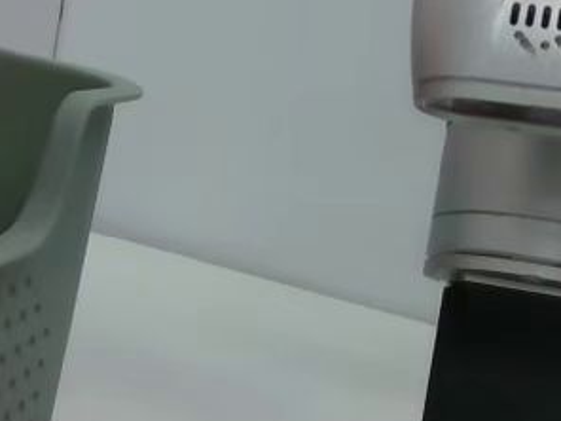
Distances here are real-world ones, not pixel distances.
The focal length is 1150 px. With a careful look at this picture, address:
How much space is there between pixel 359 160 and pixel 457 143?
1.924 ft

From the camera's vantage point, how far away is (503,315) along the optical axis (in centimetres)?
29.7

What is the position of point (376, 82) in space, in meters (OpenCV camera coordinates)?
(0.072, -0.097, 0.881)

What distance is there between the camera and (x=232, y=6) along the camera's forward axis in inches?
35.49

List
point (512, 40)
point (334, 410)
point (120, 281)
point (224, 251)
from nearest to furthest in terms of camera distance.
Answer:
point (512, 40) → point (334, 410) → point (120, 281) → point (224, 251)

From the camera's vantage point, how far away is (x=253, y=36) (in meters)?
0.900

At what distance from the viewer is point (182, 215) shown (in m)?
0.937

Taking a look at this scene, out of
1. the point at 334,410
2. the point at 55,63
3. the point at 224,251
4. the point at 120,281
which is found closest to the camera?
the point at 55,63

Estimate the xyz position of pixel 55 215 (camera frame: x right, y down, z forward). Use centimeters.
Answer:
(-5.9, 0.1, 29.8)

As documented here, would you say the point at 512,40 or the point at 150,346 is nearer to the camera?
the point at 512,40

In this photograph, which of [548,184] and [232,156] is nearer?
[548,184]

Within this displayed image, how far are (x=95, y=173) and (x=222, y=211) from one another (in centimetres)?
59.2

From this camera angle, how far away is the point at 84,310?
737 mm

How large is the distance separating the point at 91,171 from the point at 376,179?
57.4 centimetres

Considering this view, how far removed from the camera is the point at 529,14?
0.266 m

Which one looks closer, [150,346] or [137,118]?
[150,346]

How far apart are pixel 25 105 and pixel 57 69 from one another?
0.69 inches

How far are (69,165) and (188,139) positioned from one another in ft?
2.061

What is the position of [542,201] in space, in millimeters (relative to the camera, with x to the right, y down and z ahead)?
(64, -2, 291)

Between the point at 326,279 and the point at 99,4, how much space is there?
288 mm

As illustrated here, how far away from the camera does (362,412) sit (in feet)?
2.178

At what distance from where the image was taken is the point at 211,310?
79.5cm

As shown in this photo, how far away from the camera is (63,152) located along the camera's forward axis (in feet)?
0.982
